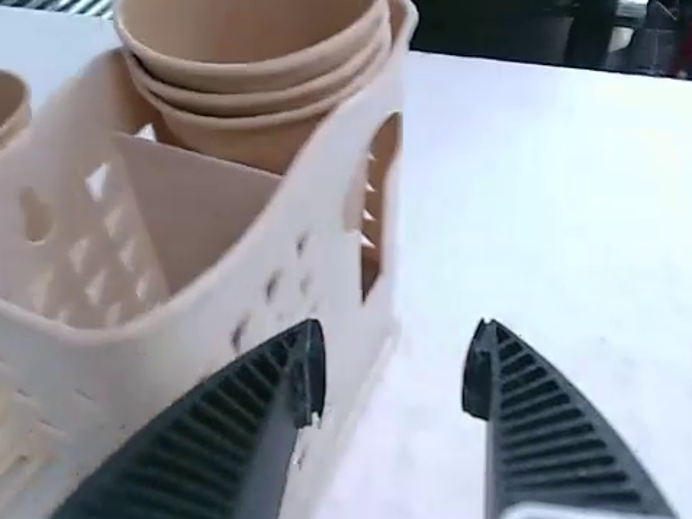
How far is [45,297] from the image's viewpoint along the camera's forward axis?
0.197 m

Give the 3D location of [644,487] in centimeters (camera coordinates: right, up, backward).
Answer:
(3.9, -3.0, -8.5)

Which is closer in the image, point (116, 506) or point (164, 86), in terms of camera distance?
point (116, 506)

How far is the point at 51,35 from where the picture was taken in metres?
0.516

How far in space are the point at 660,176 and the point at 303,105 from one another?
0.269m

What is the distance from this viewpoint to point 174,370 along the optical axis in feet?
0.458

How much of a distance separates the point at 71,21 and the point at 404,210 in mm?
344

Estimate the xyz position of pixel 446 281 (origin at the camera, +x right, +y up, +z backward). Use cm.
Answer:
(5.0, -1.1, -32.5)

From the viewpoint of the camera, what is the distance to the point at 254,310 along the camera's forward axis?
0.160m

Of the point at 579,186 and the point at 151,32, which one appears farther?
the point at 579,186

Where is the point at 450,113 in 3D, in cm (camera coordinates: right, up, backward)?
(6.8, 9.5, -42.0)

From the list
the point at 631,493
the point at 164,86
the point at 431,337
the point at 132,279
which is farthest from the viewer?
the point at 431,337

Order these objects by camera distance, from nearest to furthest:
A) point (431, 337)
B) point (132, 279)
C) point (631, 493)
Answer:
point (631, 493) < point (132, 279) < point (431, 337)

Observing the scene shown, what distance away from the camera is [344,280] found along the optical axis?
220 mm

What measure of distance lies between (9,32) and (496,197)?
16.19 inches

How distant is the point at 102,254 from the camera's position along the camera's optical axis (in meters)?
0.213

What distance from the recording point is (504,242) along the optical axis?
13.36 inches

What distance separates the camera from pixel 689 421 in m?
0.261

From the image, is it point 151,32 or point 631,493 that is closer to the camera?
point 631,493

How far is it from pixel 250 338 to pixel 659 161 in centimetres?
30.5

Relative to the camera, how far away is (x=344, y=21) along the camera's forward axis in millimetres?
203

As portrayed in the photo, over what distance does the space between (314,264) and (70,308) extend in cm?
7.9

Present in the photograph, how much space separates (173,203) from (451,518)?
6.05 inches
